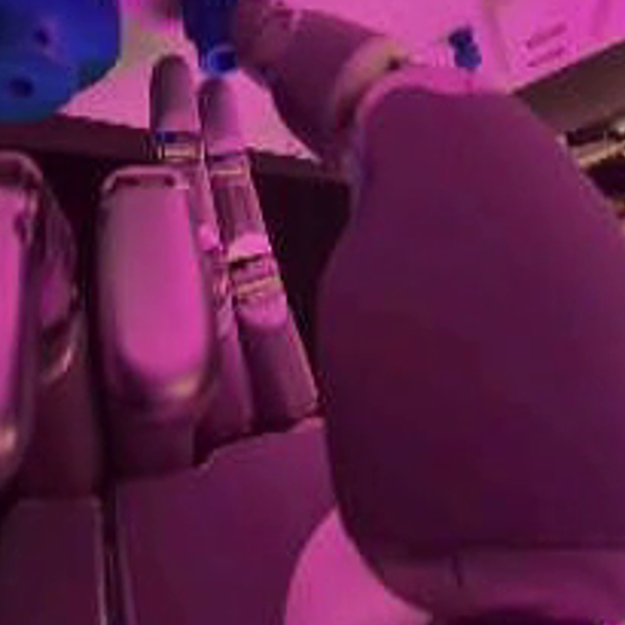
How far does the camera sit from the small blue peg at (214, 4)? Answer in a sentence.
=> The depth of the small blue peg at (214, 4) is 9.6 cm.
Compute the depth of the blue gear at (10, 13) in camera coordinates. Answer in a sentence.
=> The blue gear at (10, 13) lies at roughly 7.2 cm from the camera.
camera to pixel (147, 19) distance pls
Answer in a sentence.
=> In camera coordinates, pixel (147, 19) has a depth of 10.8 cm.
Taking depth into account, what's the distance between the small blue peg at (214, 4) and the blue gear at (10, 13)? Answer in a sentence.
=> The Euclidean distance from the small blue peg at (214, 4) to the blue gear at (10, 13) measures 5.5 cm.
